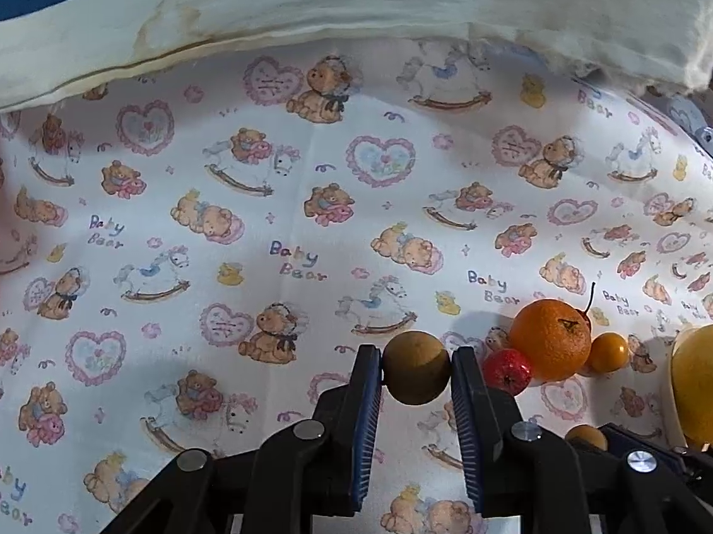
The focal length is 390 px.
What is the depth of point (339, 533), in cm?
12.8
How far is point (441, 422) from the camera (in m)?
0.182
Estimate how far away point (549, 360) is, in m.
0.199
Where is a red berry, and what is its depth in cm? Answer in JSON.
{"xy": [506, 369], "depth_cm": 19.1}
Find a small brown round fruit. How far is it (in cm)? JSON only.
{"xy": [414, 358], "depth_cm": 11.7}
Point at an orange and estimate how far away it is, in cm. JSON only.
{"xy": [551, 332], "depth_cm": 20.0}
